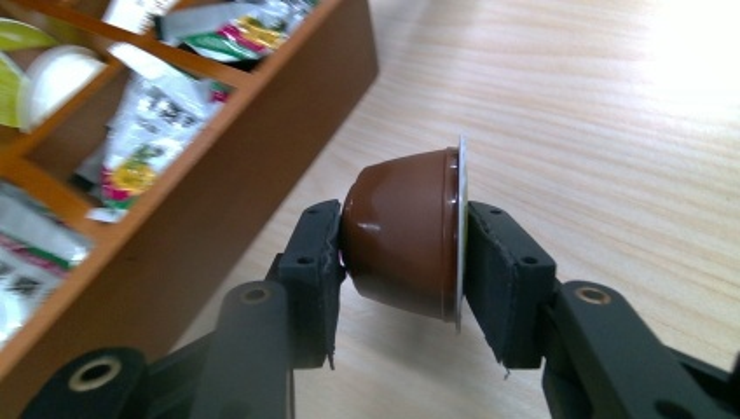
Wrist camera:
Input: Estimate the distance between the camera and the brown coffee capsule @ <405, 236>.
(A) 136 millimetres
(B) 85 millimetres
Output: B
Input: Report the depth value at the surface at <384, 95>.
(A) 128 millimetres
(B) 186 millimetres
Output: B
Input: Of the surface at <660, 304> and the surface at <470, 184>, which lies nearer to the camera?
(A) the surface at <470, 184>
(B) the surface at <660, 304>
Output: B
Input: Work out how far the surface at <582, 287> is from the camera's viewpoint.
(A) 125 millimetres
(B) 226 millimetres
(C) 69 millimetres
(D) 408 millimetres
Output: C
